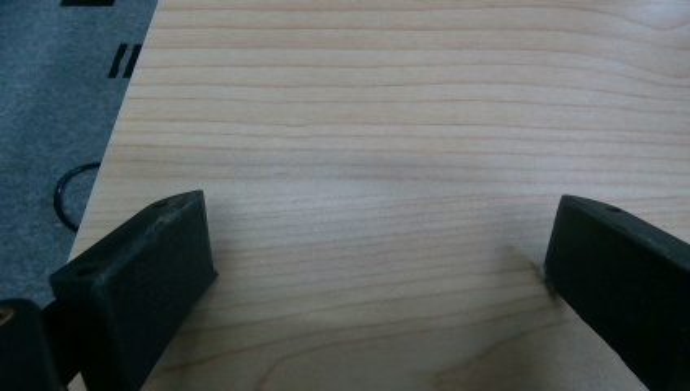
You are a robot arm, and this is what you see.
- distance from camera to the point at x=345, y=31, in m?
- 0.139 meters
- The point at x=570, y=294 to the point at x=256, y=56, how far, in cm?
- 12.7 centimeters
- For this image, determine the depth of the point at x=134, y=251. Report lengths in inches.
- 2.4 inches
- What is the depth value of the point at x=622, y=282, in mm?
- 68 millimeters
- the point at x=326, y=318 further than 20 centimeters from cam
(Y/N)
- N
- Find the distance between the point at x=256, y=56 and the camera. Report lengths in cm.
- 13.4 centimeters
